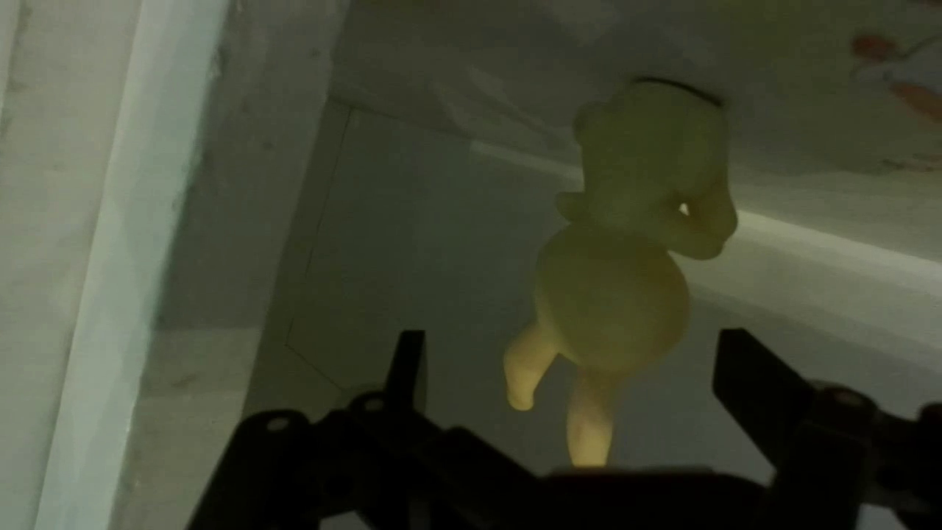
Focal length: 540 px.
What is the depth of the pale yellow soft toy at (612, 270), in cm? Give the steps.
True size ≈ 5.0 cm
Edge pixels: (542, 249), (687, 293)
Size in pixels = √((687 - 542)² + (293 - 249)²) = 152 px
Depth = focal length × true size / size in pixels = 540 × 5.0 / 152 = 17.8 cm
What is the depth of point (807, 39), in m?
0.097
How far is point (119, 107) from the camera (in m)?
0.136
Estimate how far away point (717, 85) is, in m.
0.141
